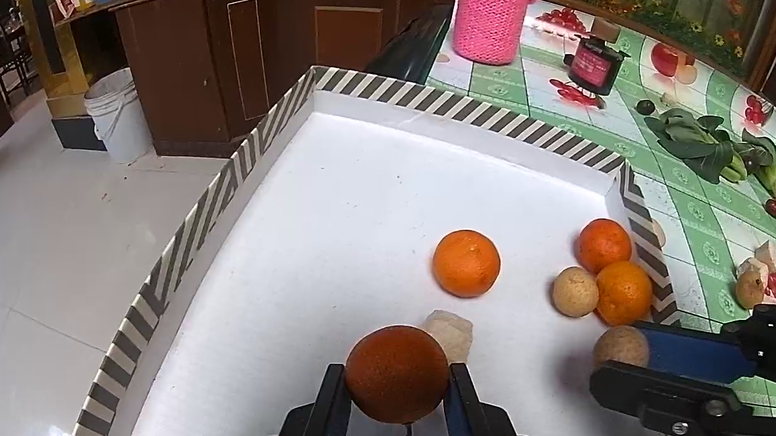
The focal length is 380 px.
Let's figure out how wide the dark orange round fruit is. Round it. 3 centimetres.
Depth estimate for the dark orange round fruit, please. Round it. 10 centimetres.
